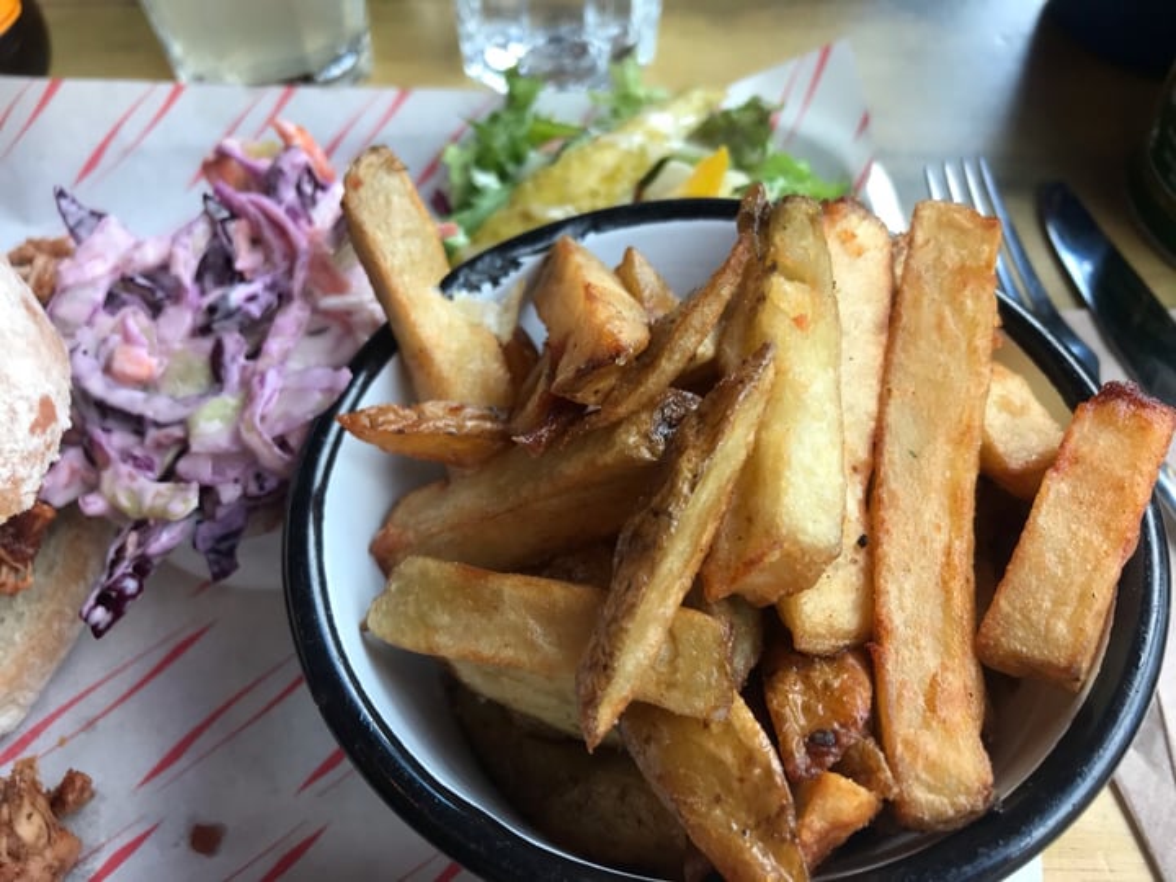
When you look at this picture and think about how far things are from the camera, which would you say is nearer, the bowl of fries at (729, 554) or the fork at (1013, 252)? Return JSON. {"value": "bowl of fries"}
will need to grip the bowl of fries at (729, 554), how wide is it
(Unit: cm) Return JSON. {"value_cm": 11.5}
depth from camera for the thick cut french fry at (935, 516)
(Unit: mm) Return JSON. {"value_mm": 208}
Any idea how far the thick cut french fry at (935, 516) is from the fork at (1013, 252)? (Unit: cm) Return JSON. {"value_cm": 11.5}
